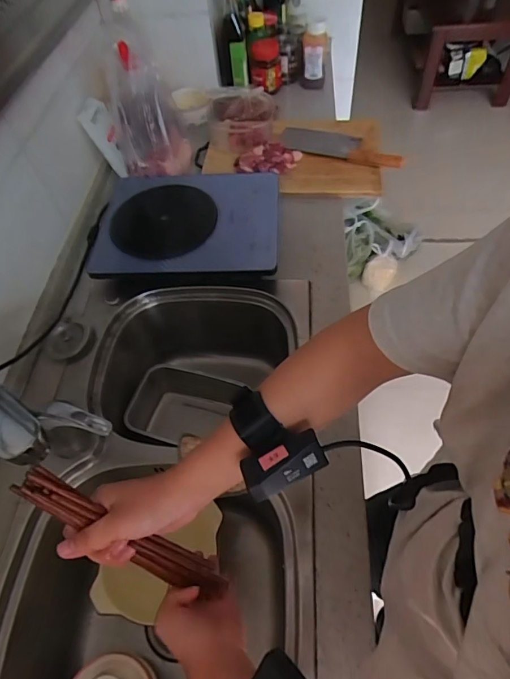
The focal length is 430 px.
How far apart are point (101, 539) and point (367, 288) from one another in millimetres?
1505

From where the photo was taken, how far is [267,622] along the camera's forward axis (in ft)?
2.228

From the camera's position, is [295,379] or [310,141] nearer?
[295,379]

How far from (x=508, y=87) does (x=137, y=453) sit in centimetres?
258.5

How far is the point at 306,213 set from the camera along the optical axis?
2.880ft

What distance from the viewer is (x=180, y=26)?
0.974 m

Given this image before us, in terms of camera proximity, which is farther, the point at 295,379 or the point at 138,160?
the point at 138,160

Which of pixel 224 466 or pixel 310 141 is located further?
pixel 310 141

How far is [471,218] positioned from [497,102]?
878 millimetres

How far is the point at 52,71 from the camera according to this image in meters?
0.933

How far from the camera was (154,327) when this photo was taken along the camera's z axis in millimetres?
811

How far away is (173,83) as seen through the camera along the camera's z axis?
1086 mm

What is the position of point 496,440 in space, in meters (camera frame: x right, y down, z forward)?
(0.187, 0.079, 0.336)

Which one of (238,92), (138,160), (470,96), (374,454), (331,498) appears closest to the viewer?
(331,498)

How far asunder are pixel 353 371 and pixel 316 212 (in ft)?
1.972

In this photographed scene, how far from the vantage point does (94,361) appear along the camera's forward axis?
0.721 meters

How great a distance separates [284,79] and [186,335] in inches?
29.40

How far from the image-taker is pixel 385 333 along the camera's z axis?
33.2 centimetres

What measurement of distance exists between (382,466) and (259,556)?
0.571m

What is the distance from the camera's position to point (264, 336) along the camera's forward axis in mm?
821

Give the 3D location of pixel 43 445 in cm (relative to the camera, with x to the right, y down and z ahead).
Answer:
(-18.7, 9.4, 38.2)

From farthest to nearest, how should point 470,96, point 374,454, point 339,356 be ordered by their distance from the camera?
1. point 470,96
2. point 374,454
3. point 339,356

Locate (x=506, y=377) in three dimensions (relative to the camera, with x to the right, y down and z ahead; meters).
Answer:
(0.163, 0.025, 0.279)
